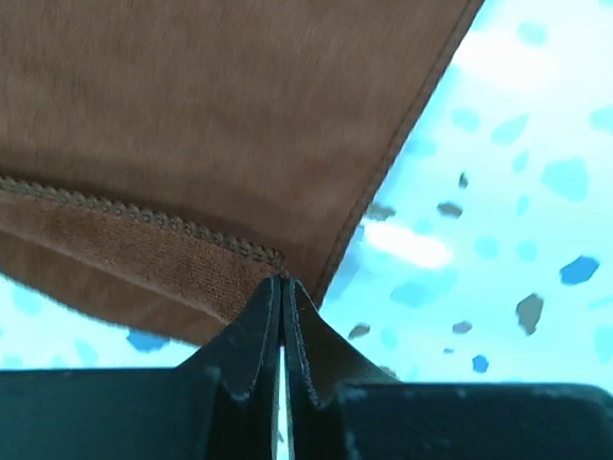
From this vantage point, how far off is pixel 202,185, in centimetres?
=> 18.6 cm.
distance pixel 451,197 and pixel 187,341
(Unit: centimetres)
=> 12.7 cm.
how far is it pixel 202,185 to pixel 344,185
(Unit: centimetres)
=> 5.5 cm.
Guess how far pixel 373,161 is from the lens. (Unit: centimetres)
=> 18.1 cm.
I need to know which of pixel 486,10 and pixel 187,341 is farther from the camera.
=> Pixel 187,341.
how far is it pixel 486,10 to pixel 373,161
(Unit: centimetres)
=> 6.4 cm.
